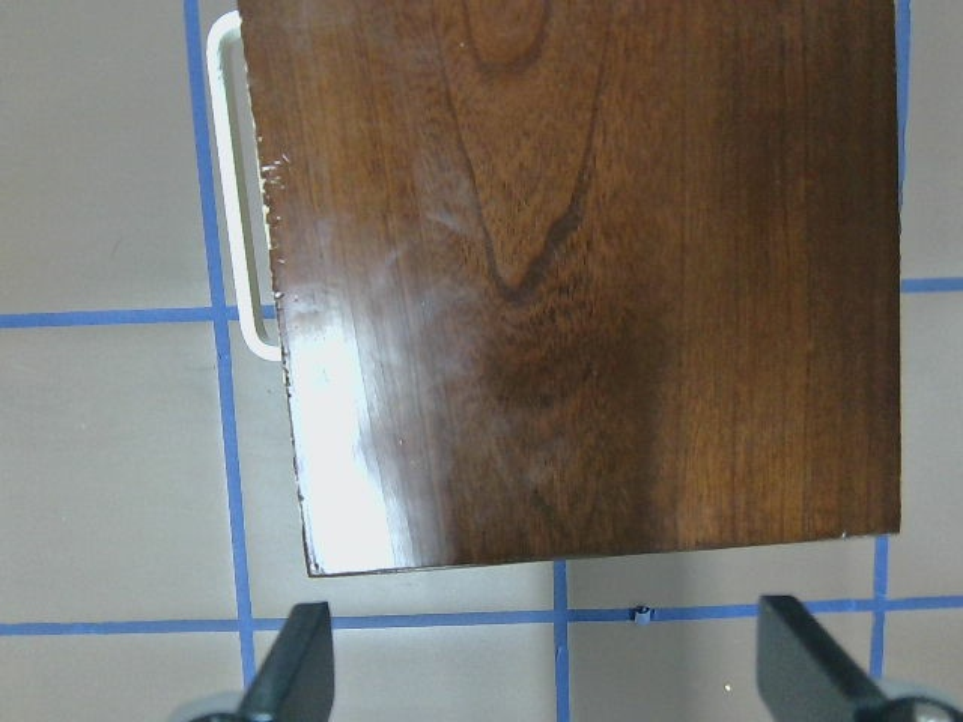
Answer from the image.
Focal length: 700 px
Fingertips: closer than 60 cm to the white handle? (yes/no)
yes
